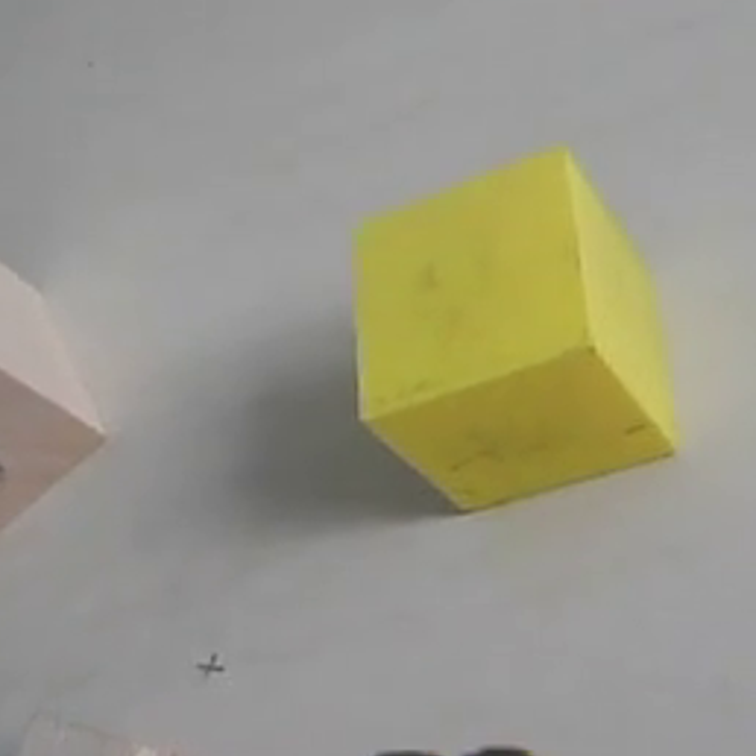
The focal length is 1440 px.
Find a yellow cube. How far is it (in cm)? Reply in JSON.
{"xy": [508, 323], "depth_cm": 33.7}
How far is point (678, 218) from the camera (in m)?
0.40
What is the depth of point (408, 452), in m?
0.36
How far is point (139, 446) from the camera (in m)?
0.46
